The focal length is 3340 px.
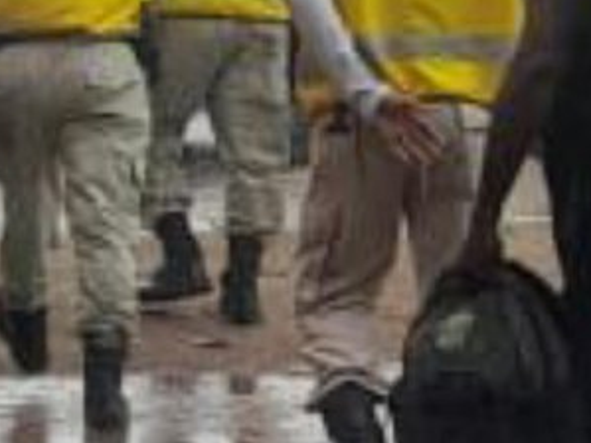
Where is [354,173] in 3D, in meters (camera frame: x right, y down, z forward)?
(0.14, -0.11, 7.93)

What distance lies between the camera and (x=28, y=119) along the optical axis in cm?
1011

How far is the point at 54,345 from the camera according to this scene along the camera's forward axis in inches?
457

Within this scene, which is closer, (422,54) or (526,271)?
(526,271)

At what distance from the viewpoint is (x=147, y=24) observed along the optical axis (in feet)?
35.8

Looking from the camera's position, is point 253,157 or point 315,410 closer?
point 315,410

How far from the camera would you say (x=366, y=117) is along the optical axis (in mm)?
7709

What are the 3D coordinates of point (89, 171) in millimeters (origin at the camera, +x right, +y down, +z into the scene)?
(-621, -152, 10075)

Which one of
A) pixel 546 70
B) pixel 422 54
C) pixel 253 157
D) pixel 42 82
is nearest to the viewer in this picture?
pixel 546 70

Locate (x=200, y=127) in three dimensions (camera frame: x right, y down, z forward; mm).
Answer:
(-554, -548, 19498)

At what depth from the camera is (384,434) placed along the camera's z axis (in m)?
8.10

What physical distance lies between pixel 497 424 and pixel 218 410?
3933mm

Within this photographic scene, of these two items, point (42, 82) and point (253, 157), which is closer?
point (42, 82)

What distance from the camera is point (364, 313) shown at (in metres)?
7.99

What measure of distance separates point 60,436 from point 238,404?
0.83m

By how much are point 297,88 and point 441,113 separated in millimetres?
525

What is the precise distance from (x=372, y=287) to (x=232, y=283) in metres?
4.18

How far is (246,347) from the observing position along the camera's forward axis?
11629 millimetres

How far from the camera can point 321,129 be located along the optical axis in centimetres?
801

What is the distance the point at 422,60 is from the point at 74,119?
2.42 m

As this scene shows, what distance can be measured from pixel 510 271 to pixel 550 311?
0.11 m

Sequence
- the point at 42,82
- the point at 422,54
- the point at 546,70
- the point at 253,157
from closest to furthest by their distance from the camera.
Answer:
the point at 546,70, the point at 422,54, the point at 42,82, the point at 253,157

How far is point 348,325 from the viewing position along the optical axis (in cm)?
797
